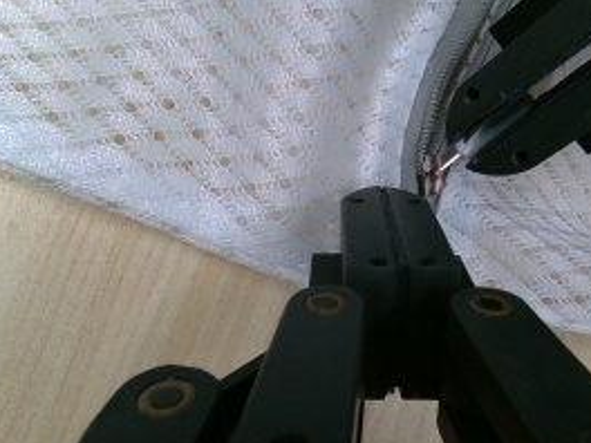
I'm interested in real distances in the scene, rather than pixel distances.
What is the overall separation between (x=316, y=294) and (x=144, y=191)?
51 millimetres

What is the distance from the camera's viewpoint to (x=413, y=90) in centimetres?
11.1

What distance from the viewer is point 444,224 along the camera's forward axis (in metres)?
0.10

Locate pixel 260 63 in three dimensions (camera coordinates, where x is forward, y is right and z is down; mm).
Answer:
(108, -7, -34)

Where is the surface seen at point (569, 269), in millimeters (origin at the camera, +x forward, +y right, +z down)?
(115, 69, 12)

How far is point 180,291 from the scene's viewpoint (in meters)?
0.11

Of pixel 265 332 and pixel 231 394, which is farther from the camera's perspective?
pixel 265 332

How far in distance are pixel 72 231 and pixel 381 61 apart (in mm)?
76

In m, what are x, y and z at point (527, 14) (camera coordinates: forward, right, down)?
(0.094, 0.047, -0.042)

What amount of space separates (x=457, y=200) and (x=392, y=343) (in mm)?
48

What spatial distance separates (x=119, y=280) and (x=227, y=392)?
0.05 m

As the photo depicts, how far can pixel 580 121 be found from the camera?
0.273ft

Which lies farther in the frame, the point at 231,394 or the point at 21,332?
the point at 21,332

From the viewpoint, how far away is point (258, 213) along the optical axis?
107mm

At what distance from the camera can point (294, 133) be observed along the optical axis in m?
0.11

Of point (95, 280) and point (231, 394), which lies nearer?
point (231, 394)

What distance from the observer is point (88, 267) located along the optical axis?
104mm

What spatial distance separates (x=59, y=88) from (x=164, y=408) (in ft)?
0.24

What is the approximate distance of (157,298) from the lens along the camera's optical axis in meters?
0.11

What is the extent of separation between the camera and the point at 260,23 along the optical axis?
108 mm

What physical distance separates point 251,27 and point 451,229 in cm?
6.2
